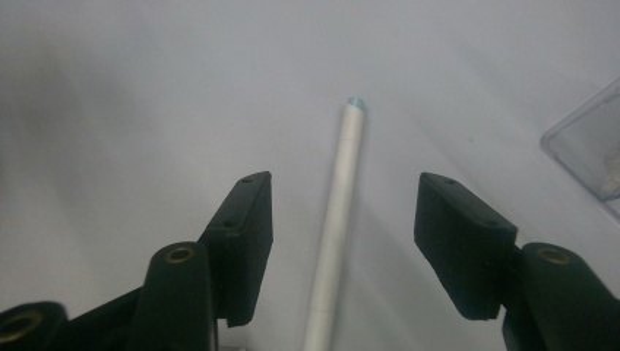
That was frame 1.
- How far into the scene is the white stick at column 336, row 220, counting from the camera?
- 18 centimeters
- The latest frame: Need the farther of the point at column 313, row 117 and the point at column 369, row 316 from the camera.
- The point at column 313, row 117
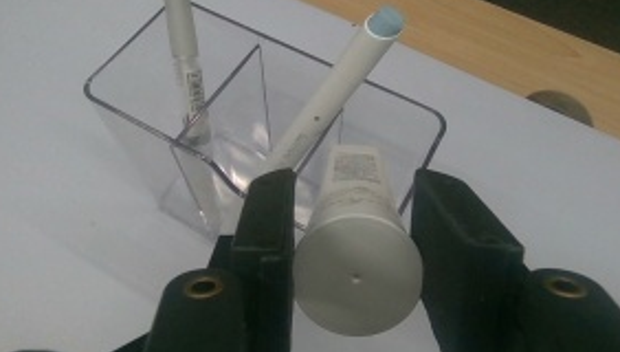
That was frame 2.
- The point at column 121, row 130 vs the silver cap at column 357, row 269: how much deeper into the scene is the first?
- 11 centimeters
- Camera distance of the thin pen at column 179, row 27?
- 20 centimeters
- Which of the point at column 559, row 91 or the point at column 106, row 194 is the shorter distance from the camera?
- The point at column 106, row 194
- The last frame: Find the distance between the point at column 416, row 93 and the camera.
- 31 centimeters
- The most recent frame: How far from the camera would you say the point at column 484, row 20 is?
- 38 centimeters
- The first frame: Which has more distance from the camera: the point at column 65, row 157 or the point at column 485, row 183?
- The point at column 65, row 157
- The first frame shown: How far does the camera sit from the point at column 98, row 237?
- 19 centimeters
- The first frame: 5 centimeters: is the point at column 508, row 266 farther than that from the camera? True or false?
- True
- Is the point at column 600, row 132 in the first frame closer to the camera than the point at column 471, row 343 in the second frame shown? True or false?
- False
